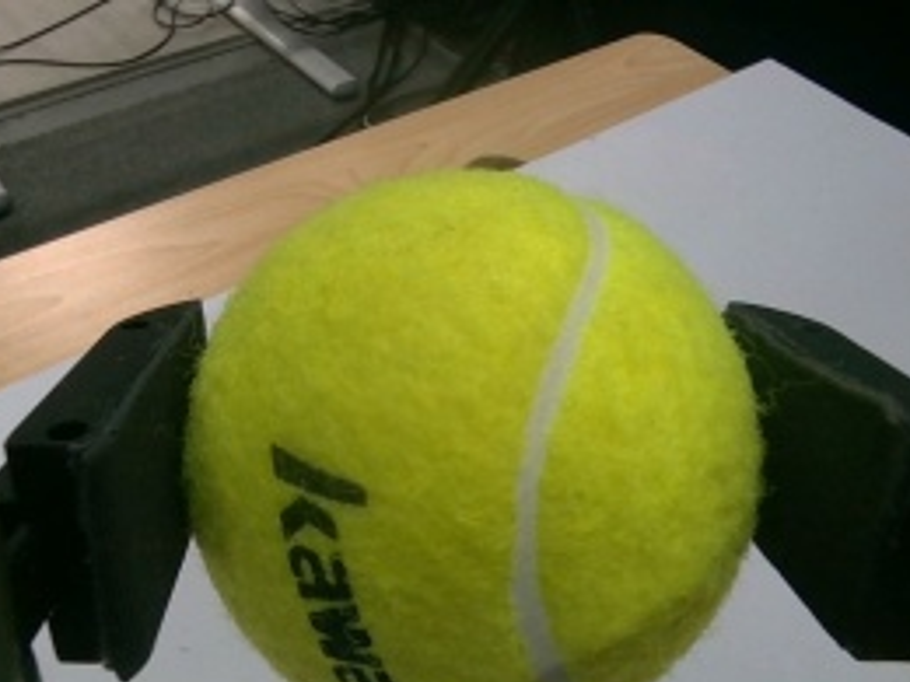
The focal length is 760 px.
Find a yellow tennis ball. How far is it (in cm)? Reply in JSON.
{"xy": [477, 449], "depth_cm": 7.0}
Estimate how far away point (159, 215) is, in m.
0.407
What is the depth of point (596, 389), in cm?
7.0
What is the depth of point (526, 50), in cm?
149.0
